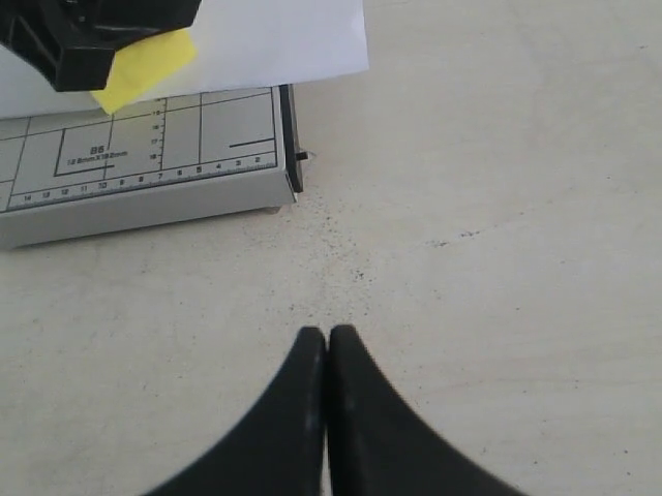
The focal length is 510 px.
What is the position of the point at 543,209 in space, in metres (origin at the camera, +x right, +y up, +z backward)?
(0.109, 0.009, -0.262)

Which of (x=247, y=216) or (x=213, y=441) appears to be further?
(x=247, y=216)

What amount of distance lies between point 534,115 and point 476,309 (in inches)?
4.84

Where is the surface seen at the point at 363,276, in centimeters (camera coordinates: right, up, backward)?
(1.7, -2.5, -26.0)

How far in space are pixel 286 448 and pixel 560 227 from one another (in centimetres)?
22.4

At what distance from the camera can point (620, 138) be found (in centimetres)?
27.5

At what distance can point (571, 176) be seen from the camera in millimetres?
269

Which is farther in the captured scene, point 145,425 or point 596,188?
point 596,188

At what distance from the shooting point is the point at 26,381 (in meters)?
0.26

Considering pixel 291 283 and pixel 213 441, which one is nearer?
pixel 213 441

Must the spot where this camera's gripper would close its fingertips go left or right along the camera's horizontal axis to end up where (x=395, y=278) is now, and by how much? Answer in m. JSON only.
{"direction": "right", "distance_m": 0.034}

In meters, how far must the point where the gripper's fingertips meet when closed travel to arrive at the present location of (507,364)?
0.14

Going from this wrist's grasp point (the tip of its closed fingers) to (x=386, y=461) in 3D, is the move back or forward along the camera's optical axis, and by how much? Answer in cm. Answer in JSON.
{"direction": "back", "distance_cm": 5.4}

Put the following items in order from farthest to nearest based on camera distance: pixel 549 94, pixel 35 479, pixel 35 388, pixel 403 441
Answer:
pixel 549 94 → pixel 35 388 → pixel 35 479 → pixel 403 441

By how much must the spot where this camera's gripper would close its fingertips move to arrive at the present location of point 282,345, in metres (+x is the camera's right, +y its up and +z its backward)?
(-0.022, -0.026, -0.128)

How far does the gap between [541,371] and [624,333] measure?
41 millimetres

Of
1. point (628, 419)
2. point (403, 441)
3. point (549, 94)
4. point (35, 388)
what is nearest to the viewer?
point (403, 441)

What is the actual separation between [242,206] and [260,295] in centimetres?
5.0

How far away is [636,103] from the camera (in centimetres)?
28.5

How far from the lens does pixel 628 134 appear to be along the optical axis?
0.28 m

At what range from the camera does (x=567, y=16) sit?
0.32 meters

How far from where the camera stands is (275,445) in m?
0.07

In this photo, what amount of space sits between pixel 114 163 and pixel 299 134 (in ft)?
0.35

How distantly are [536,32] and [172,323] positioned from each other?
10.91 inches

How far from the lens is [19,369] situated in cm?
26.3

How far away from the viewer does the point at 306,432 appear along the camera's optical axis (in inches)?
2.92

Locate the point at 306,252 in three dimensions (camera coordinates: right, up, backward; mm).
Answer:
(-12, -13, -271)
